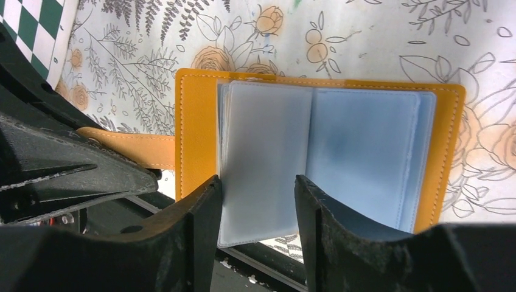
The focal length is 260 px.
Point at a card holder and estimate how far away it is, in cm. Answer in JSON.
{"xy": [336, 135], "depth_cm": 14.9}
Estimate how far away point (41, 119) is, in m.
0.14
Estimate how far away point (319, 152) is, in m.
0.16
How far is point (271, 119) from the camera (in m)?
0.14
